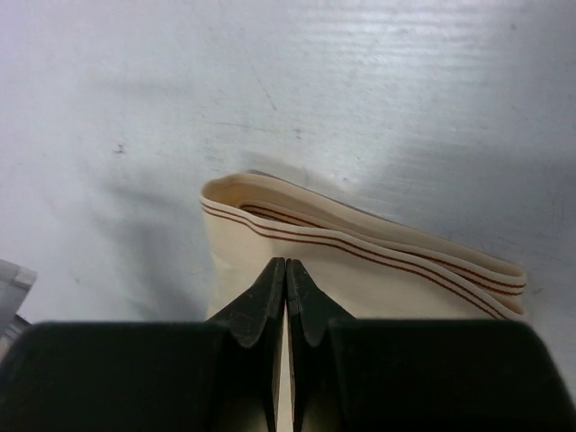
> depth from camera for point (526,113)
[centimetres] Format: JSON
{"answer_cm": 11.3}
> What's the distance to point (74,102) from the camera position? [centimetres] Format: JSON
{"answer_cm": 24.1}
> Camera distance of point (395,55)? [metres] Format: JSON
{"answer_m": 0.127}
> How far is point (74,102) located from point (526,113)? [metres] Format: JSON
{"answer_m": 0.261}
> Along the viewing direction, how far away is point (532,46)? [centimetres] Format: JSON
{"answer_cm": 10.6}
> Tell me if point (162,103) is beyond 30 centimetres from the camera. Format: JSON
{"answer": false}
